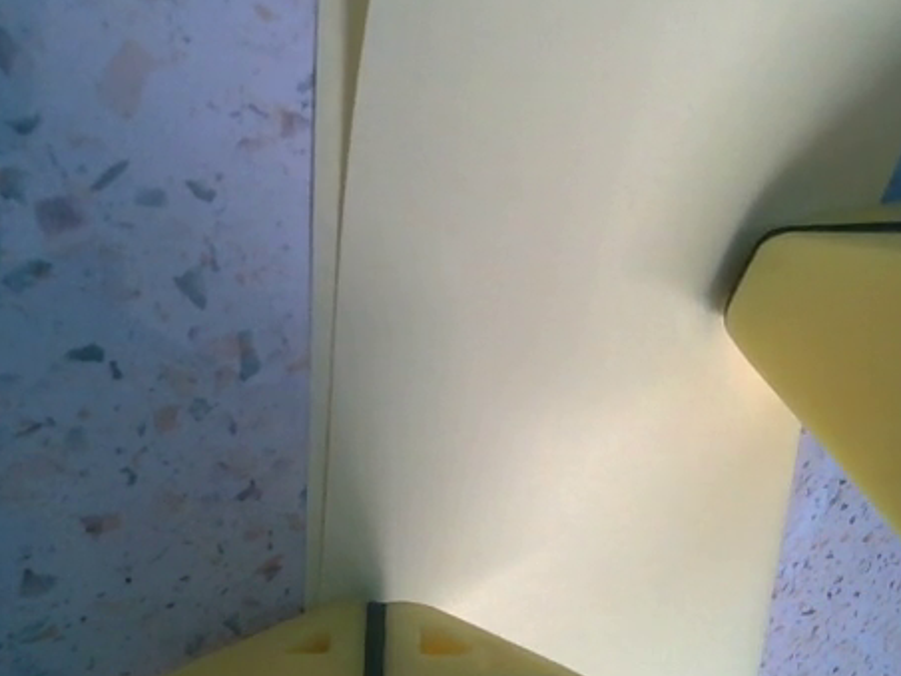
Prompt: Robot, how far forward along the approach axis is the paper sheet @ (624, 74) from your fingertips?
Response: Approximately 2.3 cm

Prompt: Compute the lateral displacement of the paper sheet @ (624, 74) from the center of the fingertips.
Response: 2.7 cm to the right

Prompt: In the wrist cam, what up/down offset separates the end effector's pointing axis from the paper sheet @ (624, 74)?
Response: 6.2 cm up

